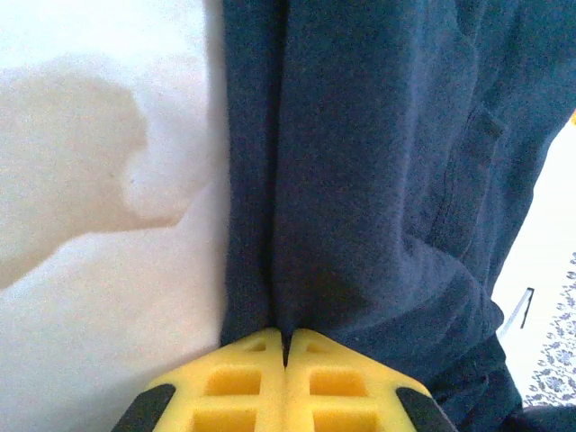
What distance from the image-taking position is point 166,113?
5.7cm

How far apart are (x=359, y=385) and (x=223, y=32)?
7.0cm

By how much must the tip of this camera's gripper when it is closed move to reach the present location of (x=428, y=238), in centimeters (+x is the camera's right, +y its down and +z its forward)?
(6.3, -2.6, 6.0)

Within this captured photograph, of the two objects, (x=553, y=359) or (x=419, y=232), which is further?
(x=553, y=359)

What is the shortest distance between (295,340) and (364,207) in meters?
0.035

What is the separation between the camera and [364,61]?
0.211 feet

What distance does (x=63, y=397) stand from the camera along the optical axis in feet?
0.187

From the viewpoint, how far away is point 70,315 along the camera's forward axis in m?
0.054

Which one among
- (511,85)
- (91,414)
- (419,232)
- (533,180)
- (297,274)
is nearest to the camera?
(91,414)

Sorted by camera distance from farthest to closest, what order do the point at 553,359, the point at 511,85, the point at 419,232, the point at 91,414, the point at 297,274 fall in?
the point at 553,359, the point at 511,85, the point at 419,232, the point at 297,274, the point at 91,414

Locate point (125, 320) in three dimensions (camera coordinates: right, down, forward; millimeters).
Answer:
(-27, 18, 62)

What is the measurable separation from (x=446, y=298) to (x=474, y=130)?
78 mm

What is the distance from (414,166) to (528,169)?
107 millimetres

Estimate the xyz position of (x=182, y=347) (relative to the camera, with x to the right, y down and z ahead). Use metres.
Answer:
(-0.020, 0.026, 0.072)

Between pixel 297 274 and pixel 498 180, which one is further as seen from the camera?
pixel 498 180

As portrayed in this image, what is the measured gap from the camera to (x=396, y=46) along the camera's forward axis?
0.210 feet

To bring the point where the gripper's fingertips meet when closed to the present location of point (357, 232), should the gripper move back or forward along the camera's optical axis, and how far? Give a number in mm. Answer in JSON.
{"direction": "back", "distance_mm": 18}

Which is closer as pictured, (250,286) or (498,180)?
(250,286)

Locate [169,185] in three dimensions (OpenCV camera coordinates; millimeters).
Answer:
(-19, -6, 61)

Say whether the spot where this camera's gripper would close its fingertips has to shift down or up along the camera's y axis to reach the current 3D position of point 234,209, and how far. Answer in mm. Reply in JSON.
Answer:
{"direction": "up", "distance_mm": 36}

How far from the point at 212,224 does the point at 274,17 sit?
0.134ft

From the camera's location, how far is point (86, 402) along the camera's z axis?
6.0 cm

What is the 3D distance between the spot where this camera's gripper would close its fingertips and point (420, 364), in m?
0.097

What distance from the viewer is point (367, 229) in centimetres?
7.5

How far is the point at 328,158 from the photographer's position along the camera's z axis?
0.071 meters

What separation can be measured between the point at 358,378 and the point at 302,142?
4.8cm

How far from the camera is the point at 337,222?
0.075 meters
